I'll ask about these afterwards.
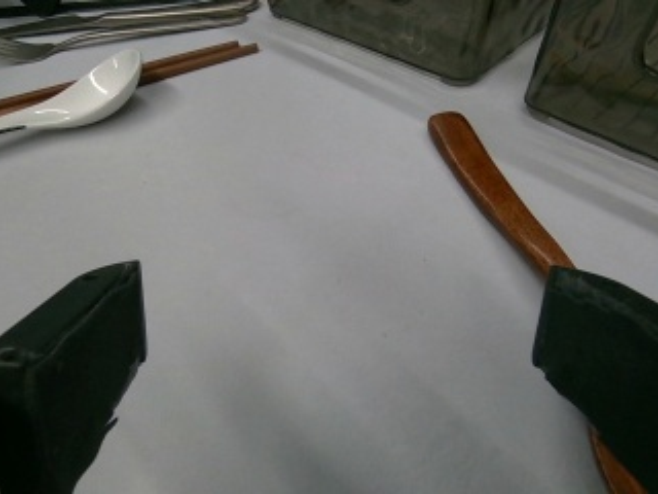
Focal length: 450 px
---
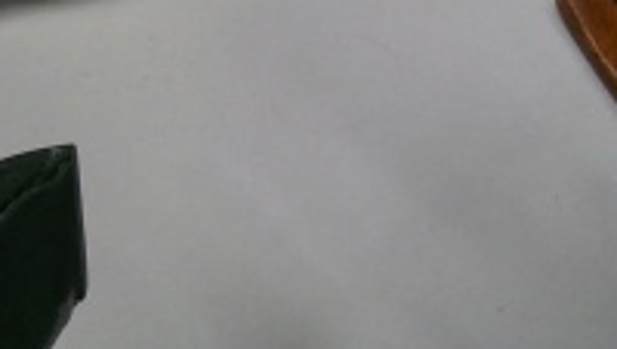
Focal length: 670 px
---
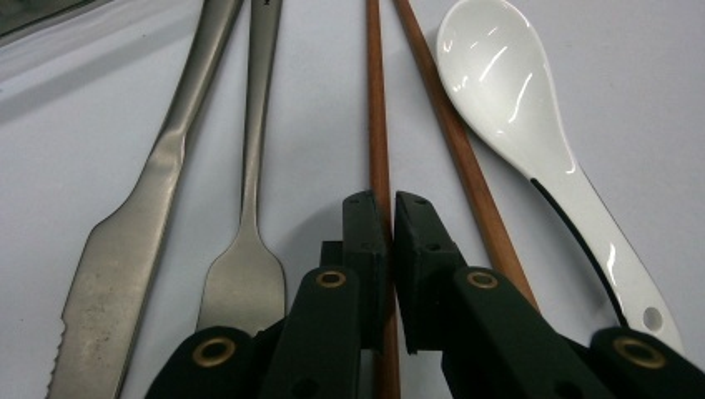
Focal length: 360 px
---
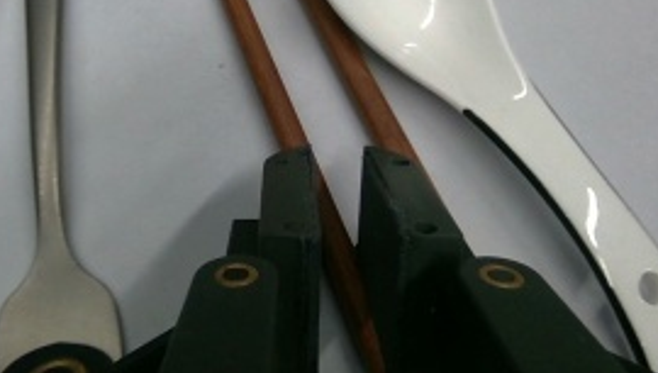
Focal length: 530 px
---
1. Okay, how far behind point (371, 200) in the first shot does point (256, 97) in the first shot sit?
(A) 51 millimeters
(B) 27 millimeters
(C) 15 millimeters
(A) 51 millimeters
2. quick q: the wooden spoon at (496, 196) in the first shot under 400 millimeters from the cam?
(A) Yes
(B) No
(A) Yes
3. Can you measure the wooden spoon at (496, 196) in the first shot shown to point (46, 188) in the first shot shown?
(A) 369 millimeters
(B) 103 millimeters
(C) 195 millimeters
(C) 195 millimeters
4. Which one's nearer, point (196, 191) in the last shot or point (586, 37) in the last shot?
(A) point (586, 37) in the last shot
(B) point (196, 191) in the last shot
(B) point (196, 191) in the last shot
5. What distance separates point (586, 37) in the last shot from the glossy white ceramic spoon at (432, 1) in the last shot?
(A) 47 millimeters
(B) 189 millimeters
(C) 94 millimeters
(A) 47 millimeters
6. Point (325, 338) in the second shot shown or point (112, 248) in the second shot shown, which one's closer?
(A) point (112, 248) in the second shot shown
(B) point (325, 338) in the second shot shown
(B) point (325, 338) in the second shot shown
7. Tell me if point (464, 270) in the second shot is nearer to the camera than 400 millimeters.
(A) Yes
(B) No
(A) Yes
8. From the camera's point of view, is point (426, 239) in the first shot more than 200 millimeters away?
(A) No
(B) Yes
(A) No
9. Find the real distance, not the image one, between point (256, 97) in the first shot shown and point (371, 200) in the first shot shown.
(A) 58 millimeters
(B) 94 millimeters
(B) 94 millimeters
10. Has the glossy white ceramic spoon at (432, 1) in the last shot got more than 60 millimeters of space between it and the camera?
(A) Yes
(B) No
(A) Yes
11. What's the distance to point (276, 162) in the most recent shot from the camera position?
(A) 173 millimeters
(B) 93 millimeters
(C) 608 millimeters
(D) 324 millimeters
(B) 93 millimeters
